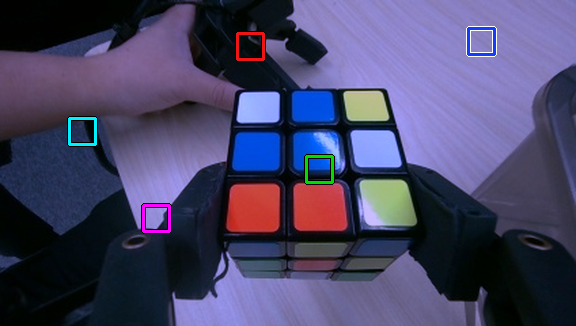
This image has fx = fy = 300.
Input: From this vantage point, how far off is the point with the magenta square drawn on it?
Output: 250 millimeters
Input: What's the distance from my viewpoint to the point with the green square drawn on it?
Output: 89 millimeters
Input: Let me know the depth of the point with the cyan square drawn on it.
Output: 1051 millimeters
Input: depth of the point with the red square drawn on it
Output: 221 millimeters
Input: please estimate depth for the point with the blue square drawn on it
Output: 332 millimeters
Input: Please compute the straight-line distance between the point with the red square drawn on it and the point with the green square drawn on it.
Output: 163 millimeters
